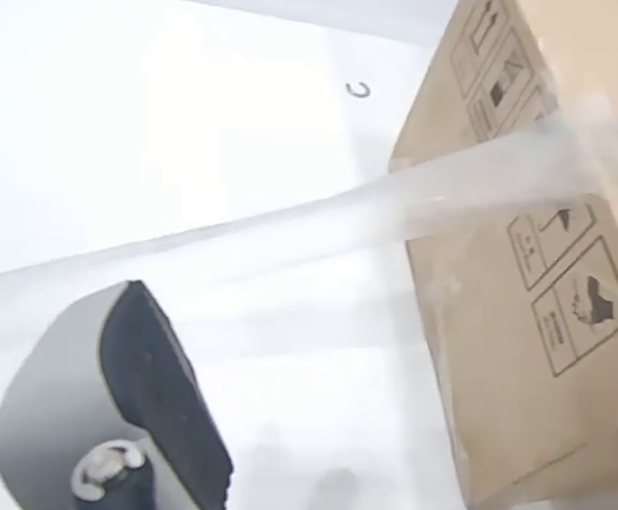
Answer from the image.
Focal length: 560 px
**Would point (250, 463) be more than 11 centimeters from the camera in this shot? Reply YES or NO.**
YES.

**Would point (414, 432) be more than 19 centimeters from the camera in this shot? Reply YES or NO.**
YES.

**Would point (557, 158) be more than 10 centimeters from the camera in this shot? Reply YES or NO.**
YES.

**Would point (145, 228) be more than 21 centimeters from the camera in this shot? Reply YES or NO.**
YES.

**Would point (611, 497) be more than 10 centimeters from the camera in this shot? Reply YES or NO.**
YES.

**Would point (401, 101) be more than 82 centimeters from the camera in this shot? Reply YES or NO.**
NO.

